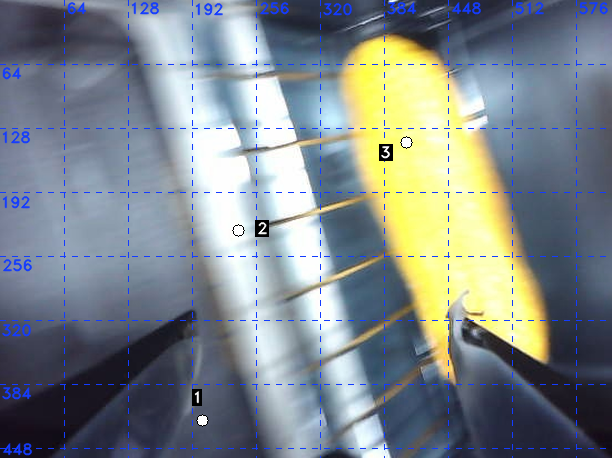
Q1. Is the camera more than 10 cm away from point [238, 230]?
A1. yes

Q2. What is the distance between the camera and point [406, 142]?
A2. Around 19.4 cm.

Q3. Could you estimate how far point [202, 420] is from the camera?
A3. Estimated at 21.2 cm.

